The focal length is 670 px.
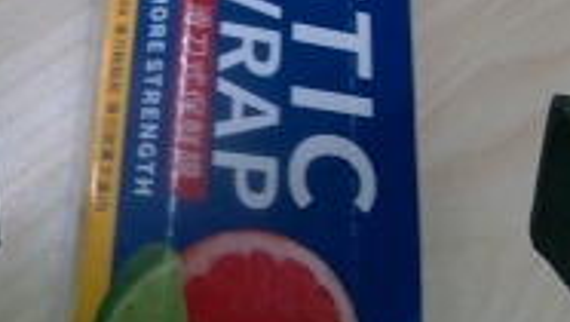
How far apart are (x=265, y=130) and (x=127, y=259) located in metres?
0.03

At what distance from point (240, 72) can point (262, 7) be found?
0.036ft

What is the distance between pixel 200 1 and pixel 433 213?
0.298ft

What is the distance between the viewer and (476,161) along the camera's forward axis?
0.17 metres

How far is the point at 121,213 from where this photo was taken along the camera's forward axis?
86mm

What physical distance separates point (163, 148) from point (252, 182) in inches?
0.51

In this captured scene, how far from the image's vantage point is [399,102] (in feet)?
0.34

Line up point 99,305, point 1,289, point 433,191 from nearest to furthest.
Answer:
point 99,305 → point 1,289 → point 433,191

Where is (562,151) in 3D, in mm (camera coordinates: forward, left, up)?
(95, -37, 2)

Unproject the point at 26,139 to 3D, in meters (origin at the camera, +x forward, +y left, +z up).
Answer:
(0.136, 0.055, 0.004)

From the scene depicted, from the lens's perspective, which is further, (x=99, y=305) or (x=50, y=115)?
(x=50, y=115)

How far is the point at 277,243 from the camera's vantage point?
0.09m

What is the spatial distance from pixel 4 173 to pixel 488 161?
11.5 centimetres

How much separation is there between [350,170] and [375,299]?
0.02 meters

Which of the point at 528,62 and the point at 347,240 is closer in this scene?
the point at 347,240

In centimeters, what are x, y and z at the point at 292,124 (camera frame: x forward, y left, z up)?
(9.6, -0.1, 0.5)

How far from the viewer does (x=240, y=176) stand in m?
0.09

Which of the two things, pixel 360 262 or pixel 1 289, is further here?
pixel 1 289

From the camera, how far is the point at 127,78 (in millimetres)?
90

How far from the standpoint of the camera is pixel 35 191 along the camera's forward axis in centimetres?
13.5

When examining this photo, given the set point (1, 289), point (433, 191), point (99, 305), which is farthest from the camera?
point (433, 191)

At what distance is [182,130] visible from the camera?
0.293 ft

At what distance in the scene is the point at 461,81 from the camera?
175 millimetres
